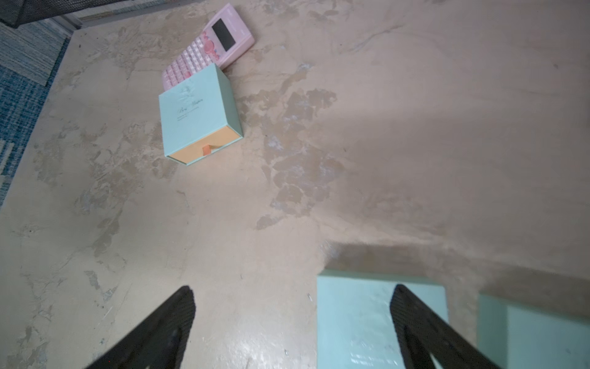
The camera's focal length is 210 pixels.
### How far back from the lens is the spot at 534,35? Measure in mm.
201 millimetres

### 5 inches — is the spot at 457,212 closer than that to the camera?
no

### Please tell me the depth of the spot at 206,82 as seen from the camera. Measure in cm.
26.9 centimetres

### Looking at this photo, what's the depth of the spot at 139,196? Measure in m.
0.308 metres

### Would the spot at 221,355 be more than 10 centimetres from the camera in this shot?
yes

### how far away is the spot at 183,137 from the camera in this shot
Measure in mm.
259 millimetres

